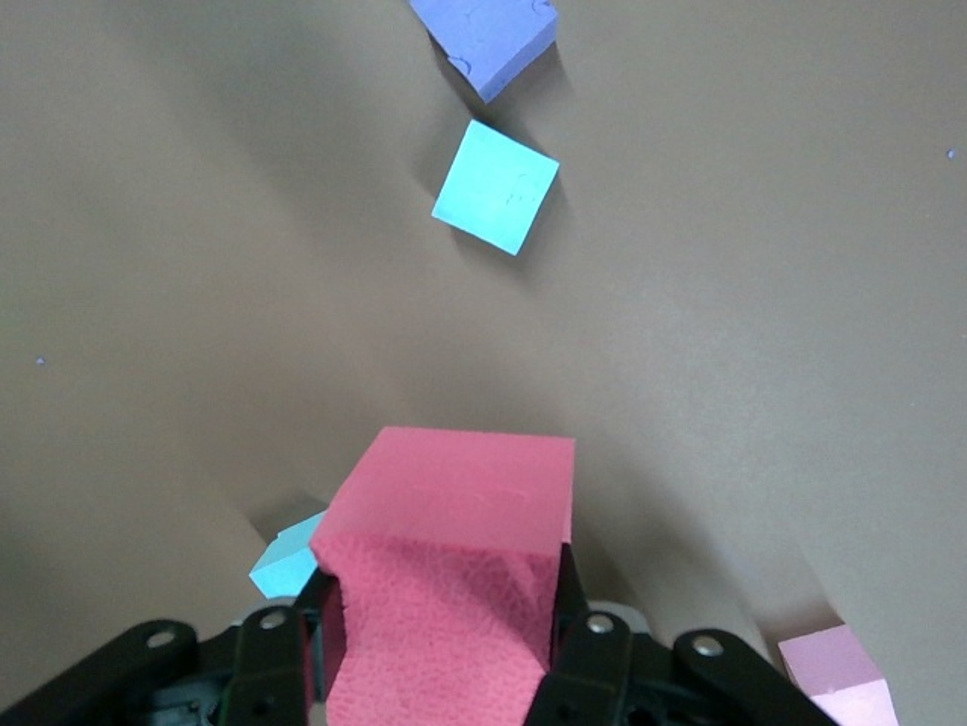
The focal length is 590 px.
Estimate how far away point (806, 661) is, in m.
0.483
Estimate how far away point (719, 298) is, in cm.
42.3
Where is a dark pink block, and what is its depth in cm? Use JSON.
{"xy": [441, 533], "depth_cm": 12.8}
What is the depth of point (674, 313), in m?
0.429
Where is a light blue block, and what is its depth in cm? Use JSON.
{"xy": [499, 180], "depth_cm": 35.3}
